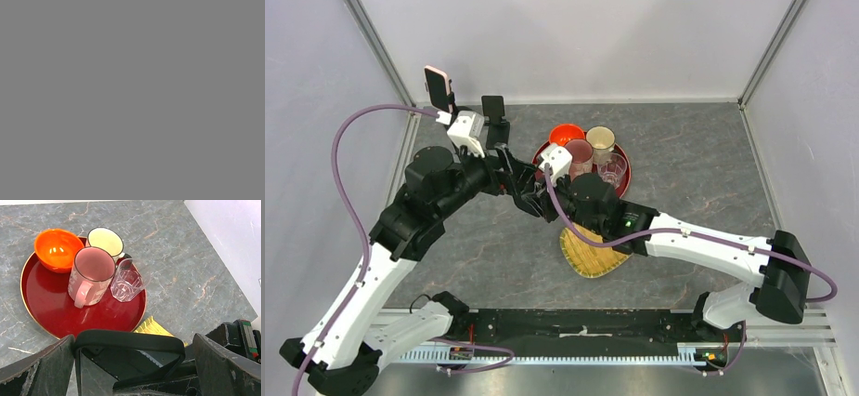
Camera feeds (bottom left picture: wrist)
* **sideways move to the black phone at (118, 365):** left 1.3 cm
